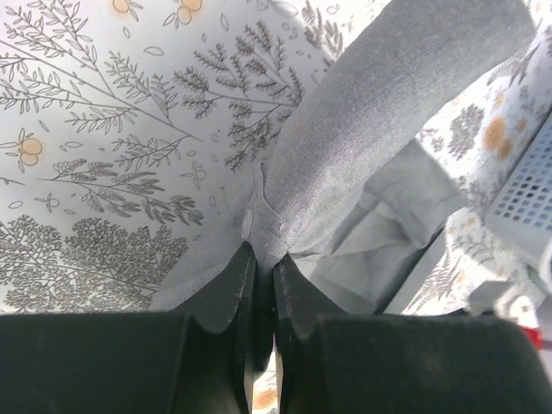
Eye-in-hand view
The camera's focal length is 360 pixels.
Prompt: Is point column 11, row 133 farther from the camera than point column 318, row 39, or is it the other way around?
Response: point column 318, row 39

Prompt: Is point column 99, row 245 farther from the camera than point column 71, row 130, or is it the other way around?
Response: point column 99, row 245

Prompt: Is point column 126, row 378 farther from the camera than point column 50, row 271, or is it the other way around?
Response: point column 50, row 271

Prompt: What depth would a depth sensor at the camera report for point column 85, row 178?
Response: 8.8 inches

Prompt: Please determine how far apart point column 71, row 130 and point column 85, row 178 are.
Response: 1.2 inches

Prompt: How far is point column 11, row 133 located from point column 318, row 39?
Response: 8.5 inches

